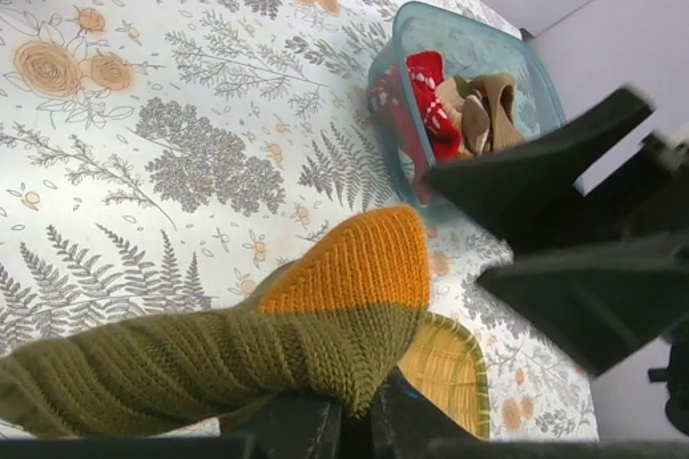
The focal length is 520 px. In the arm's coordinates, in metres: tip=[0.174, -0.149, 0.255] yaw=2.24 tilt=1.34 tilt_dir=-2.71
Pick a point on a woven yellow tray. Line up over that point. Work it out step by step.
Woven yellow tray: pixel (444, 367)
Spot straight below the gripper: (77, 416)
Gap right in the image ≈ 0.328 m
Gap up in the image ≈ 0.075 m
Image right, in the arm's axes = (cos(yaw), sin(yaw)) = (cos(2.24), sin(2.24)) = (-0.620, 0.784)
Image up, in the arm's axes = (-sin(yaw), cos(yaw)) = (-0.784, -0.620)
Move = gap right × image right + gap up × image up = 0.328 × (-0.620, 0.784) + 0.075 × (-0.784, -0.620) = (-0.262, 0.211) m
New position = tip + move = (0.174, -0.149) + (-0.262, 0.211) = (-0.088, 0.062) m
Distance to move = √((-0.262)² + 0.211²) = 0.336 m
Already lined up (within 0.02 m)? 0.336 ≥ 0.02, so no
